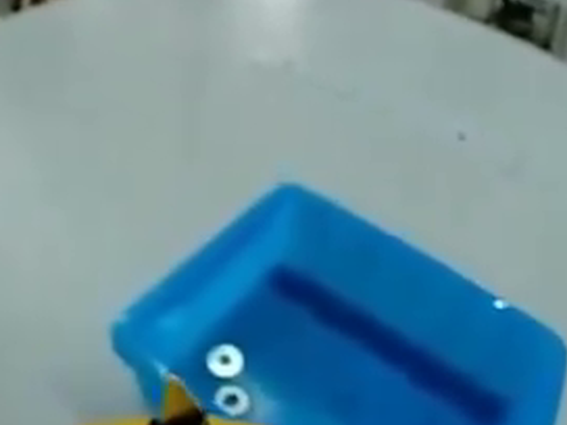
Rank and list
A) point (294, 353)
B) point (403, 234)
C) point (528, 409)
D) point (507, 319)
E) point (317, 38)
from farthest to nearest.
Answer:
point (317, 38), point (403, 234), point (294, 353), point (507, 319), point (528, 409)

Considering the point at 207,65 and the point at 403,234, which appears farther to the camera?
the point at 207,65

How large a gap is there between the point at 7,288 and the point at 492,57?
72.6cm

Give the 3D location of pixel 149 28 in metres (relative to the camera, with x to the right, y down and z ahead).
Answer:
(-0.171, -0.248, 0.534)

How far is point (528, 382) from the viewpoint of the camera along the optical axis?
0.18m

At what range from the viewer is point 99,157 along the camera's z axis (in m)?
0.31

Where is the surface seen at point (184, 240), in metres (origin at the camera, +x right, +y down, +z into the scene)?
(-0.060, 0.017, 0.263)

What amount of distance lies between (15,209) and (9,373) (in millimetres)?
128

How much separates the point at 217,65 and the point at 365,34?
262mm

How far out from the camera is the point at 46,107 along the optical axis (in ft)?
1.18

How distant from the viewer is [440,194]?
13.22 inches

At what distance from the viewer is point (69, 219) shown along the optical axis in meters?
0.26

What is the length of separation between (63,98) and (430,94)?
39.4 centimetres

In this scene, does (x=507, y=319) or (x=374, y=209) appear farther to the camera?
(x=374, y=209)

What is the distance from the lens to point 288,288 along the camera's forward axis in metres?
0.24

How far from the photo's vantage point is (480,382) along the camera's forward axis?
20.5 cm

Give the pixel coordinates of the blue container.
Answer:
[420, 398]

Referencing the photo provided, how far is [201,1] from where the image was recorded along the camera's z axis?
65.3 centimetres
